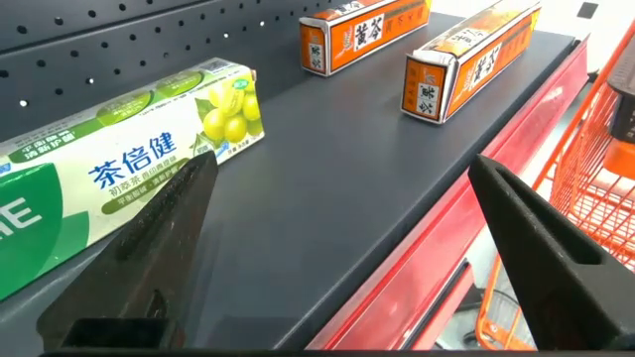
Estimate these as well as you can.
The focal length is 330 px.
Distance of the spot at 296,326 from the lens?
16.2 centimeters
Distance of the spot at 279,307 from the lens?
16.9 centimeters
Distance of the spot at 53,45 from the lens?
27.3 centimeters
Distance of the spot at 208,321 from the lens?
16.5 centimeters
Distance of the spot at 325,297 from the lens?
17.3 centimeters
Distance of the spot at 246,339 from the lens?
15.8 centimeters
